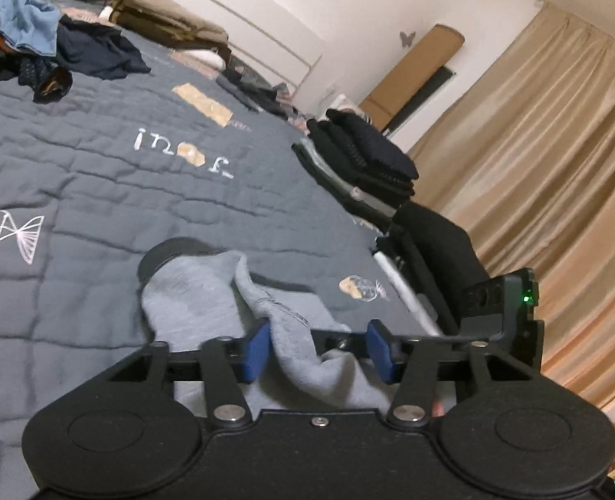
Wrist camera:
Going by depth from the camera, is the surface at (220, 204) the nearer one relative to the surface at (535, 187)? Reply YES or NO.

YES

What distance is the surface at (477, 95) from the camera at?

roughly 1.56m

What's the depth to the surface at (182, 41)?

roughly 1.06m

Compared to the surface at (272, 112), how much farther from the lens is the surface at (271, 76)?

roughly 0.42m

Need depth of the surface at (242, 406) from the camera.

roughly 0.06m

